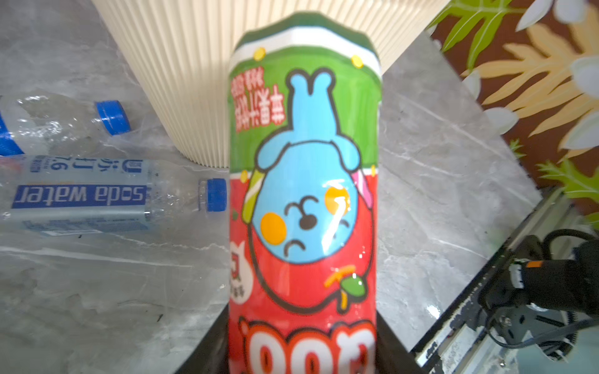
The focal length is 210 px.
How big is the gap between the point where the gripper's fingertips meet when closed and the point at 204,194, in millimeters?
140

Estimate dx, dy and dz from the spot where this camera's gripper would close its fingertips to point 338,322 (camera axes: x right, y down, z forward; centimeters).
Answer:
(1.1, -1.8, -4.0)

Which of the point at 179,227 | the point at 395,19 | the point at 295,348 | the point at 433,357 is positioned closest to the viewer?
the point at 295,348

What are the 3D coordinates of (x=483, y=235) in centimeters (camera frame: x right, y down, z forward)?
(31.4, 8.1, 35.5)

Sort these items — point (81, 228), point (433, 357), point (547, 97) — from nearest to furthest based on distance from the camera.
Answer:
point (81, 228)
point (433, 357)
point (547, 97)

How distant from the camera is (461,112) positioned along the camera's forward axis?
0.457 m

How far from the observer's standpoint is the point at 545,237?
37.5 cm

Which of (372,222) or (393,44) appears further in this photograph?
(393,44)

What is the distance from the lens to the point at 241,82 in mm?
62

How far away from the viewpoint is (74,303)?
0.581 feet

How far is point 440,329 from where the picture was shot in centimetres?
27.3

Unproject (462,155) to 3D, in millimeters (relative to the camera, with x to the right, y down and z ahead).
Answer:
(320, -54, 409)

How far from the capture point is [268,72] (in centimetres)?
5.8

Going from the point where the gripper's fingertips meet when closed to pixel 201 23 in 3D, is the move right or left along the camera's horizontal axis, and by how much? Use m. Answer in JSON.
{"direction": "left", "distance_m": 0.042}

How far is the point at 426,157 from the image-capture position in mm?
374

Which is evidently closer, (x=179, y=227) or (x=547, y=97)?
(x=179, y=227)

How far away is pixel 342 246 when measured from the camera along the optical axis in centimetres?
5.6

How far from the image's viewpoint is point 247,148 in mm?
60

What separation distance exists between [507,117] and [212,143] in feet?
2.240

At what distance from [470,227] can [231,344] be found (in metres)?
0.422

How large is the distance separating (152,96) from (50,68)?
0.193 metres

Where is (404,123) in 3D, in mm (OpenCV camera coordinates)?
(195, -105, 386)

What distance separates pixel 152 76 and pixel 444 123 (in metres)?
0.489

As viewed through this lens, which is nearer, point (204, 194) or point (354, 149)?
point (354, 149)

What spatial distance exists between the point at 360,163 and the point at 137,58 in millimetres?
140

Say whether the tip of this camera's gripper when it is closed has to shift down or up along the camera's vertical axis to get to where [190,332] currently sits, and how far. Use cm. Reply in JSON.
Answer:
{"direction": "down", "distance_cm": 7.7}
